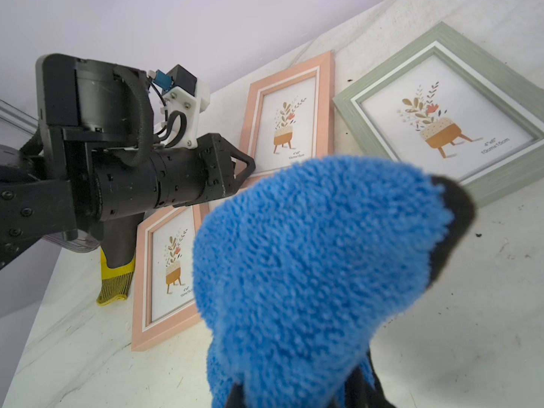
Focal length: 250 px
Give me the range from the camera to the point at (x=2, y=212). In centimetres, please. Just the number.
17.0
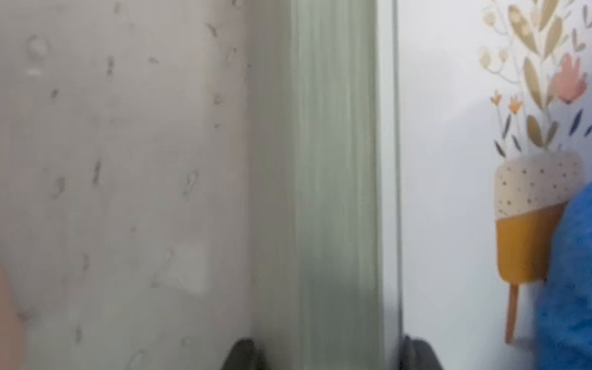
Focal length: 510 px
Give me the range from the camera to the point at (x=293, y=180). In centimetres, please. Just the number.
8.8
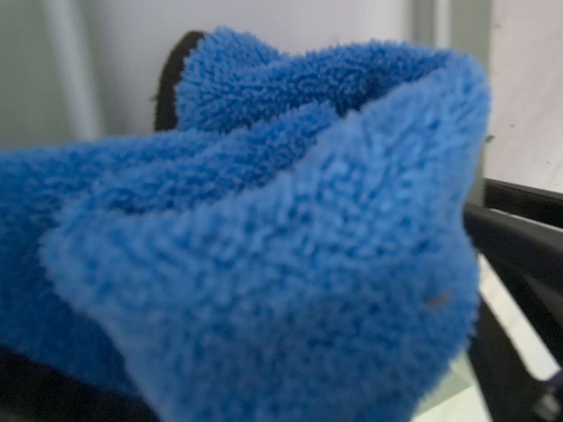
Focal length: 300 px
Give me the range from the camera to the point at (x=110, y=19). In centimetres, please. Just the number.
7.5
